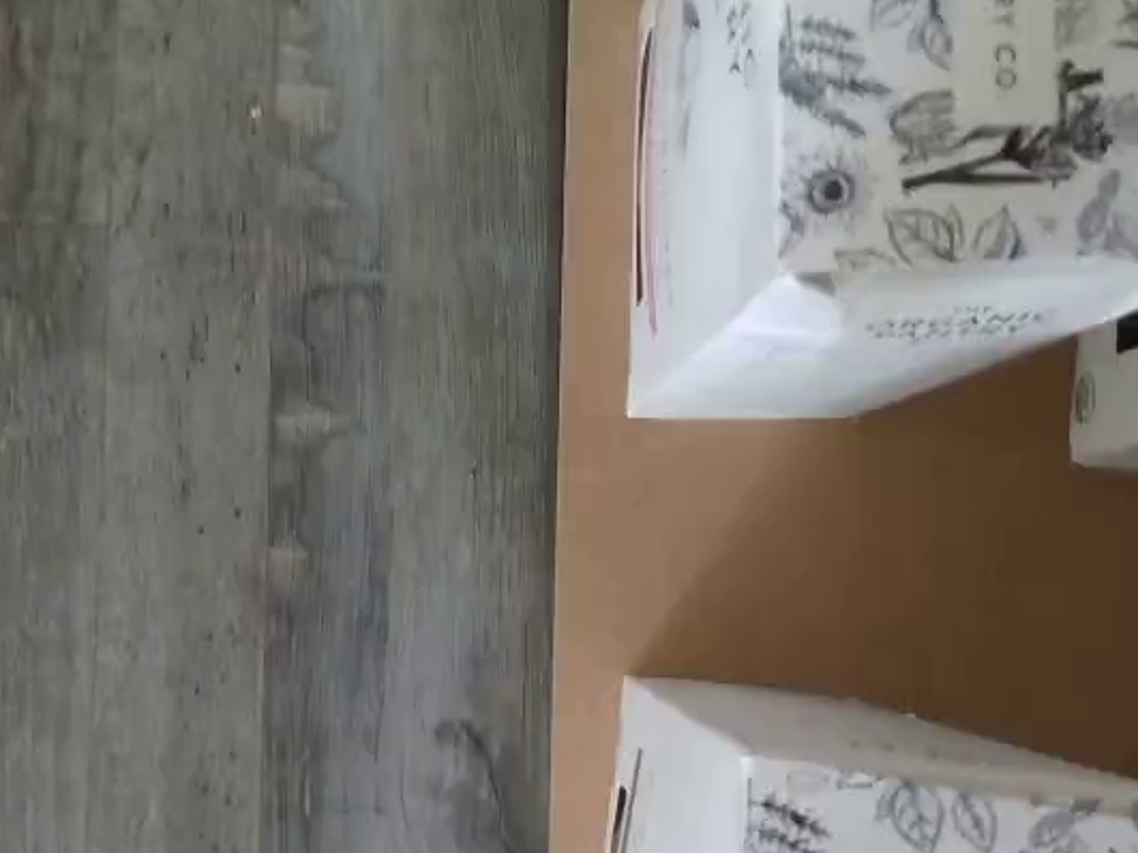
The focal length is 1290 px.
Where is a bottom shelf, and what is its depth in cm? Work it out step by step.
Location: (766, 551)
Edge pixels: (560, 443), (1065, 449)
Size in the image = √((1065 − 560)² + (449 − 443)²) = 505 px
True size ≈ 14.2 cm
Depth = focal length × true size / size in the image = 1290 × 14.2 / 505 = 36.3 cm
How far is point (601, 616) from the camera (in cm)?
36.3
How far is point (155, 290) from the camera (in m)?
0.434
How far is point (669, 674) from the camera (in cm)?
36.1
